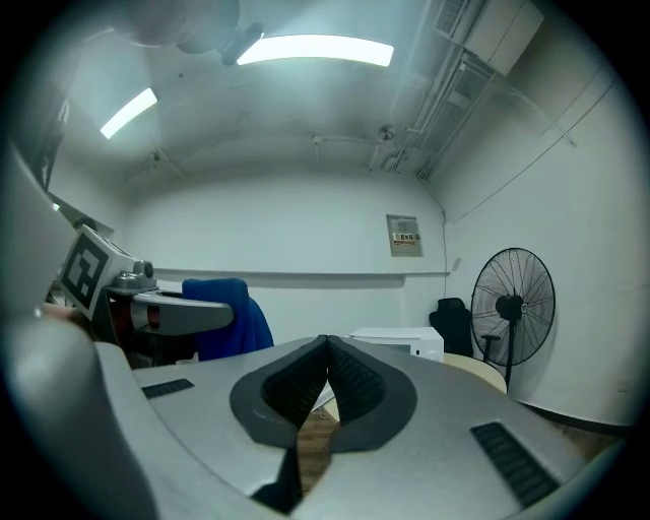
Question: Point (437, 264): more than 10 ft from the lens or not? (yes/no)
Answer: No

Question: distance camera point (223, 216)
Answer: Point (223, 216) sits about 5.5 ft away.

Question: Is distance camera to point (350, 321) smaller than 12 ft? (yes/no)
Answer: Yes

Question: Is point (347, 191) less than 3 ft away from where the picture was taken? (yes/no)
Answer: No

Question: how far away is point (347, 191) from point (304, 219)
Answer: Just about 2.3 ft.

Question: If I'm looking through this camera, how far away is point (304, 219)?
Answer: Roughly 5.7 ft from the viewpoint.

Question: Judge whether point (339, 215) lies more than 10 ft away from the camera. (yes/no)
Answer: No

